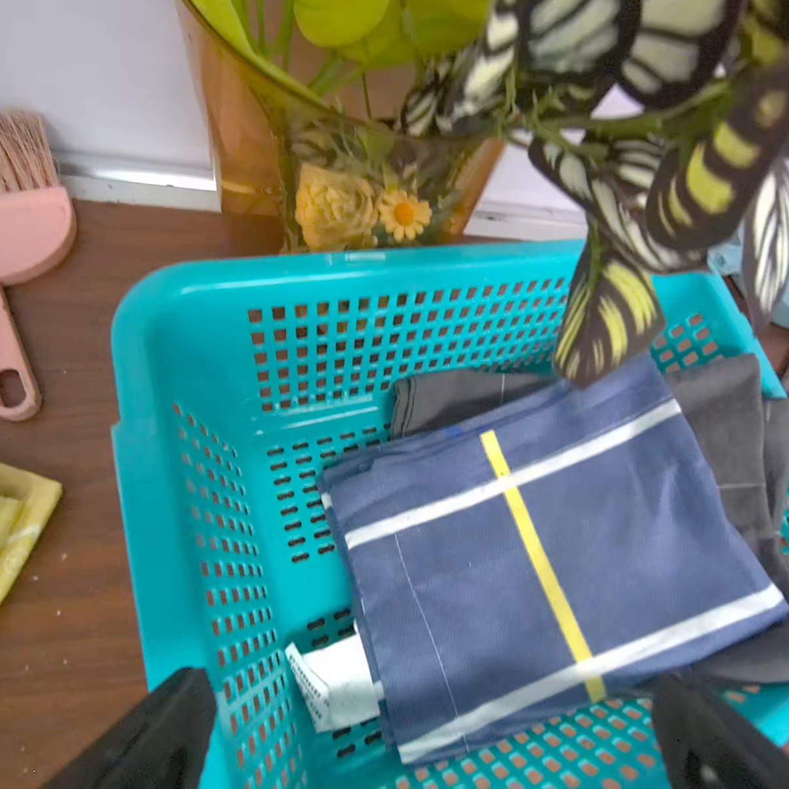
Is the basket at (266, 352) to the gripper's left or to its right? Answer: From what I can see, left.
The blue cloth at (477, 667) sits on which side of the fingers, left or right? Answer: Right, that's it.
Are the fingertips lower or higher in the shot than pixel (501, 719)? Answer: The fingertips are higher in the shot.
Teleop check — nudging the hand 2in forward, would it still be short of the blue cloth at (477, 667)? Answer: yes
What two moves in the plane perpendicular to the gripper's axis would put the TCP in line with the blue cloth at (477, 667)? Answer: Shift 23mm right and 135mm down.
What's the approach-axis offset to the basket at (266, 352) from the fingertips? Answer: Around 154mm forward.
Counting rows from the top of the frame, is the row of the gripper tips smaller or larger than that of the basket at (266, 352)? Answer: The row number is larger for the gripper tips.
